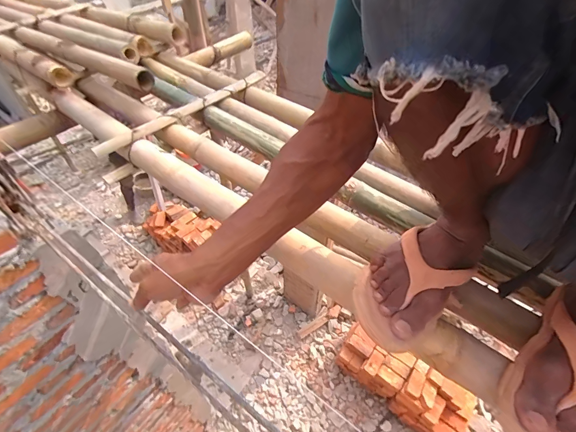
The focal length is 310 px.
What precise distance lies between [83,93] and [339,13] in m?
0.899

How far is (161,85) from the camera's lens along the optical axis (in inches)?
30.52

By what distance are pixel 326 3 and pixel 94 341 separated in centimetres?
120.7

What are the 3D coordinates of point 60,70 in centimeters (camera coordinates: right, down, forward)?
(-55.8, -35.7, 76.3)

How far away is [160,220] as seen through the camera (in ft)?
8.566

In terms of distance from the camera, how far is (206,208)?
0.538 m

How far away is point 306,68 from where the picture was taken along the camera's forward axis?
3.635 ft

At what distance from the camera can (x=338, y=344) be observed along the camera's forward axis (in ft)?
7.498

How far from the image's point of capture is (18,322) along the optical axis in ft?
2.168

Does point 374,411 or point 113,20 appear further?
point 374,411

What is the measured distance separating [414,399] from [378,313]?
1777mm

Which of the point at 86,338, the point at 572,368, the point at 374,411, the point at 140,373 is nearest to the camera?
the point at 572,368

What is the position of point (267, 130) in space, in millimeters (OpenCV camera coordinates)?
(-47, -194, 708)

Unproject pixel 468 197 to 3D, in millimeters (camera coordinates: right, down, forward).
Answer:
(192, -19, 329)

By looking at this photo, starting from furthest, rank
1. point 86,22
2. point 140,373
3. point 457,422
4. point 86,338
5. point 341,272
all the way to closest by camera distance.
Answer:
point 457,422 > point 140,373 > point 86,22 > point 86,338 > point 341,272

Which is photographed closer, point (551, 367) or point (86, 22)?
point (551, 367)

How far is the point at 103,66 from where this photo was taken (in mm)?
783

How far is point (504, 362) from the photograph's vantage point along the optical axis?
36.5 centimetres

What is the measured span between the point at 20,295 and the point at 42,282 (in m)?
0.042

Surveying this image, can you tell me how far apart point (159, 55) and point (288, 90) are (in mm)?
427

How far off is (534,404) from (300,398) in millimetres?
2051

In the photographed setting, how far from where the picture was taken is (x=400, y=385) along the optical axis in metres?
1.785

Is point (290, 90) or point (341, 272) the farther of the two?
point (290, 90)
